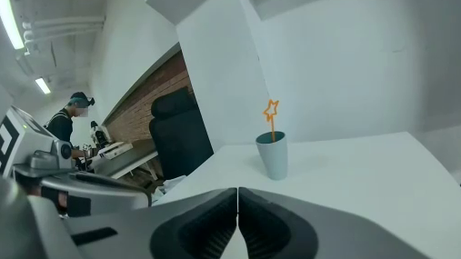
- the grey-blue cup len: 13.0 cm
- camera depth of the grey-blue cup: 31.6 cm
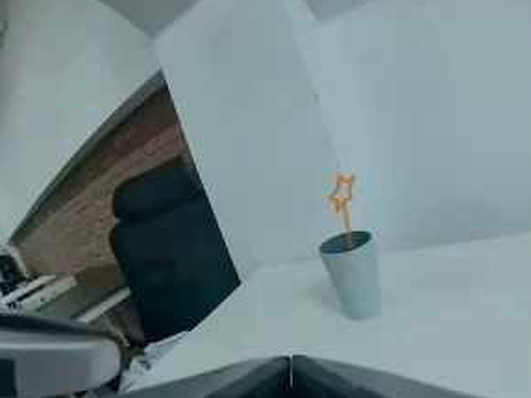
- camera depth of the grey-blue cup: 36.3 cm
